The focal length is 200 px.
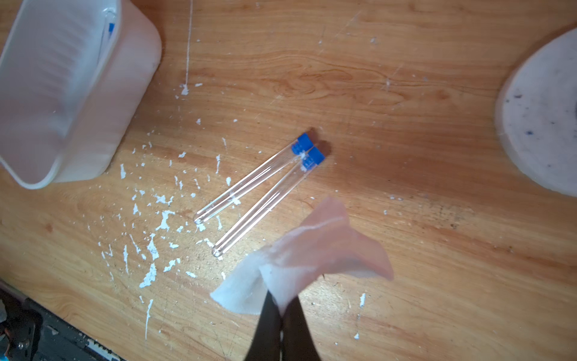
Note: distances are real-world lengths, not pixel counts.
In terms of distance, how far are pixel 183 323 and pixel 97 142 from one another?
0.772 feet

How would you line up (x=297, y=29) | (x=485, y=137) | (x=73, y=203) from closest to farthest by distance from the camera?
(x=485, y=137) < (x=297, y=29) < (x=73, y=203)

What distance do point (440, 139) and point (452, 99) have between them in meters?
0.034

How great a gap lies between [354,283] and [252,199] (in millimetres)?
131

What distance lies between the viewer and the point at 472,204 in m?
0.173

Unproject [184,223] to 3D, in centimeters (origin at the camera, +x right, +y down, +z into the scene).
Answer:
(-12.2, 5.5, 25.3)

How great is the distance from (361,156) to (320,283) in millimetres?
126

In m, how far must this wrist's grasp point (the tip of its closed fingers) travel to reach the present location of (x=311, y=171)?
0.132

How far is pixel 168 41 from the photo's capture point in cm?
26.8

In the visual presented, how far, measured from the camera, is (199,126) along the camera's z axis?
9.89 inches

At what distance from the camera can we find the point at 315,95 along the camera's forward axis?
0.697ft

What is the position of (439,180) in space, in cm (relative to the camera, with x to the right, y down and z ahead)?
(14.1, 0.4, 18.0)

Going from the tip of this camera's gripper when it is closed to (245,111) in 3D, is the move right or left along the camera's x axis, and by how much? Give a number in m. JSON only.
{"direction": "left", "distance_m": 0.043}

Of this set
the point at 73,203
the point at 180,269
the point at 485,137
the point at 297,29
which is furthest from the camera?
the point at 73,203

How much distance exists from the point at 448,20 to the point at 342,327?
0.285m

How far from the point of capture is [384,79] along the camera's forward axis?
19.5 centimetres

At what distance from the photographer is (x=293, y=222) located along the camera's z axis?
215 millimetres

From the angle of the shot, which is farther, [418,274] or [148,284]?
[148,284]

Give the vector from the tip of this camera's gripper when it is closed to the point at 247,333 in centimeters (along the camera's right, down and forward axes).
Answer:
(-3.9, 11.3, 13.1)

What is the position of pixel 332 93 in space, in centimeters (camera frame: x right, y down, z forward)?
(5.1, -7.9, 20.8)

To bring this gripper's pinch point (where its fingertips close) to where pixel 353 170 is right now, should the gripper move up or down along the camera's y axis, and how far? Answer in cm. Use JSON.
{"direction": "up", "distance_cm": 5.6}

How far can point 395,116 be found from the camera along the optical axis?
191mm

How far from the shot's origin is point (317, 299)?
0.206m

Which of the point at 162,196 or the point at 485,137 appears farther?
the point at 162,196

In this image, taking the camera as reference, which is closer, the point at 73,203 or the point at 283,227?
the point at 283,227

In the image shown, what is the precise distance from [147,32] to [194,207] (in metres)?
0.203

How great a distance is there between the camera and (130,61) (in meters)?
0.233
